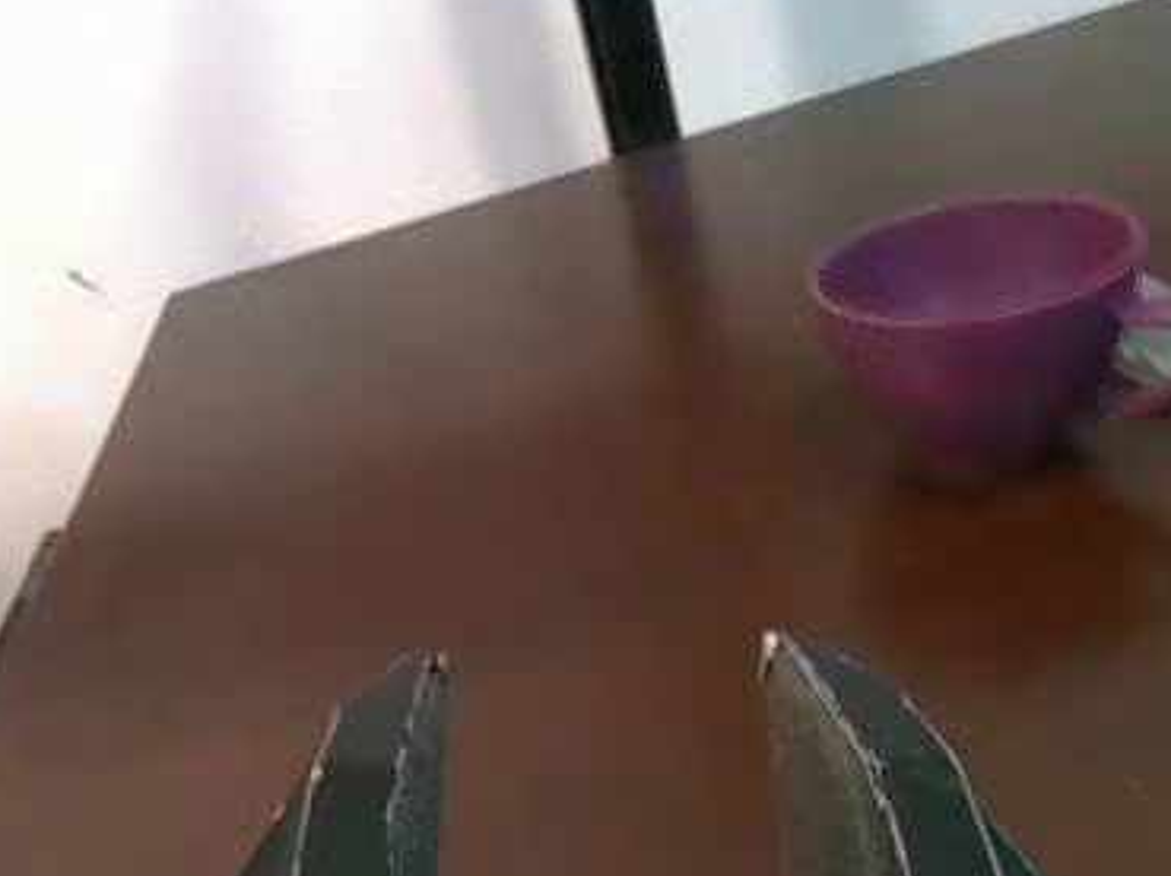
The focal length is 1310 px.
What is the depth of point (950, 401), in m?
0.367
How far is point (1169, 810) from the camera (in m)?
0.268
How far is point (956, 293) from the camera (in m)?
0.405
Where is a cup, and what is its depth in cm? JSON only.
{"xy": [1007, 338], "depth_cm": 34.8}
